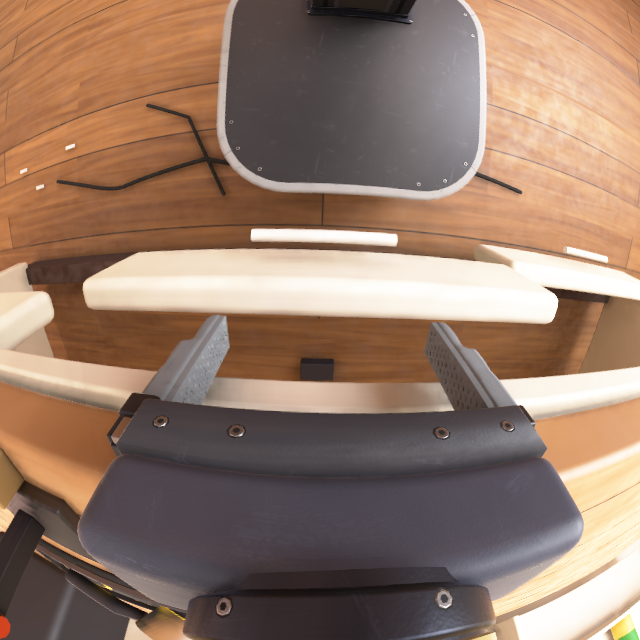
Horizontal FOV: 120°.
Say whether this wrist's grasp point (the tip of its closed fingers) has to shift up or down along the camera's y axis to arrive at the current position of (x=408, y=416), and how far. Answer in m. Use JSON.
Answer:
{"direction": "down", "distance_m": 0.017}

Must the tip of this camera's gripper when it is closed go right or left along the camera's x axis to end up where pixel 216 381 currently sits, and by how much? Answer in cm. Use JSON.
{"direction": "left", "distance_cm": 5.9}

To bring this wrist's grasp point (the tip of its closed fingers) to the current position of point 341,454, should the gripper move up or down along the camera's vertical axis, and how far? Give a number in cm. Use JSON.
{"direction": "down", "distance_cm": 2.2}

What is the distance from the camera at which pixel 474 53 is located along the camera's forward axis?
349 millimetres

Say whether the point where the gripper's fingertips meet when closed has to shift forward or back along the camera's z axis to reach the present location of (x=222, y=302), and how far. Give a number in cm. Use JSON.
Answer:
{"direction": "forward", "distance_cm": 15.5}

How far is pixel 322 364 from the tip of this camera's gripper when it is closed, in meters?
0.730

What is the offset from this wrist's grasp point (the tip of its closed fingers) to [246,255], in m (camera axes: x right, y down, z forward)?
(-0.105, -0.096, 0.236)

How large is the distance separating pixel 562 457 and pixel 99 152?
108.0cm

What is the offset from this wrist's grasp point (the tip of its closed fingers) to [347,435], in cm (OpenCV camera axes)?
(0.2, 1.9, -9.5)

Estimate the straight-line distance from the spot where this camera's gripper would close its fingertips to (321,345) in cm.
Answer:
73.4

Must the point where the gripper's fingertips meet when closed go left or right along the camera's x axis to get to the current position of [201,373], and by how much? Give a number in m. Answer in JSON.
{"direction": "left", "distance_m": 0.056}

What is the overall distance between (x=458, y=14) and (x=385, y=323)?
2.606 ft

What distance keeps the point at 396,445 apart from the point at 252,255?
0.371 metres

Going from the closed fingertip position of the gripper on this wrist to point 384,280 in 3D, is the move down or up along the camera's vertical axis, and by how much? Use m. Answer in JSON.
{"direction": "up", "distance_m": 0.050}

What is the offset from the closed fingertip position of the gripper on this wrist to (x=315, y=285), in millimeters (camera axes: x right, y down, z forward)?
(-9, -44, 150)

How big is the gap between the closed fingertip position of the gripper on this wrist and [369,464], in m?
0.106

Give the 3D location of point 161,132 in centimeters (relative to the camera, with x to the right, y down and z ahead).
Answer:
(-41.9, -49.6, 62.4)

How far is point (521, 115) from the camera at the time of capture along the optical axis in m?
0.584

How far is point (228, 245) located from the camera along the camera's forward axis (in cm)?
76.6

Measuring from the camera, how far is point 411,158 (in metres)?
0.449
